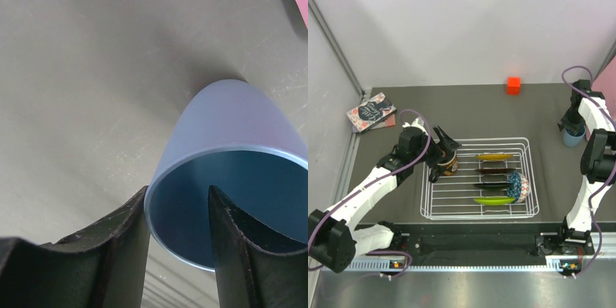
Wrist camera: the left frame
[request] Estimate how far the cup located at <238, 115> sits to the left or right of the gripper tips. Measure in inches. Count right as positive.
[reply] +1.1
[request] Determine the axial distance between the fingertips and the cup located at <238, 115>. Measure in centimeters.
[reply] 0.8
